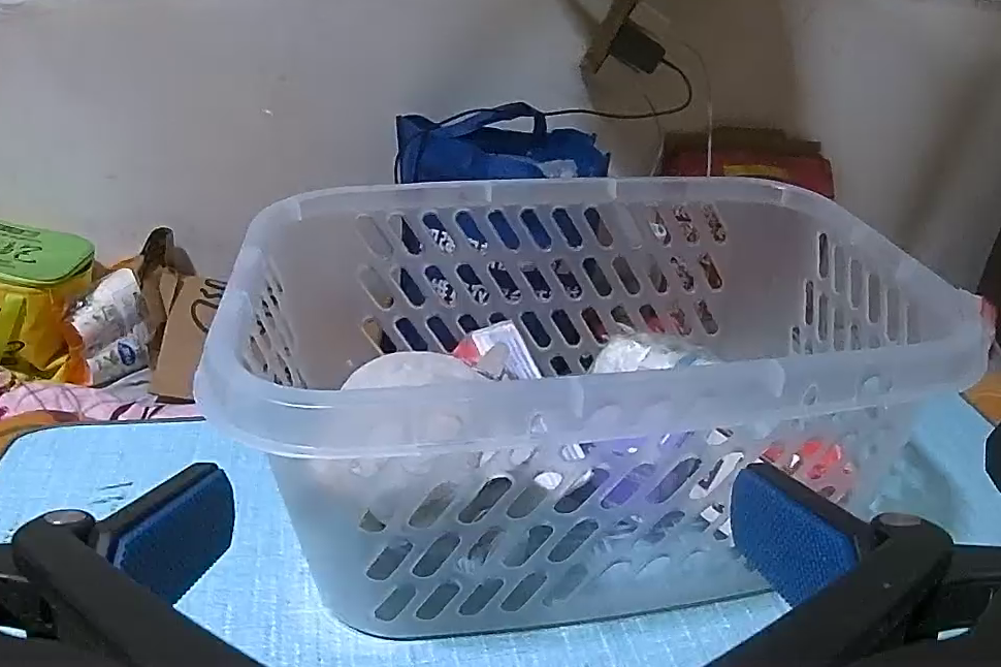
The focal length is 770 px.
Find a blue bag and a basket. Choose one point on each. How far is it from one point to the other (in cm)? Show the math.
Blue bag: at (460, 147), depth ≈ 92.7 cm
Basket: at (563, 497), depth ≈ 24.4 cm
Offset across the image ≈ 25.1 cm
Depth offset = 92.7 − 24.4 = 68.3 cm
Distance = √(offset across the image² + depth offset²) = √(25.1² + 68.3²) = 72.8 cm
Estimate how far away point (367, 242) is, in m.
0.374
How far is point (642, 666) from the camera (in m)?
0.270
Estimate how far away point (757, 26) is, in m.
0.999
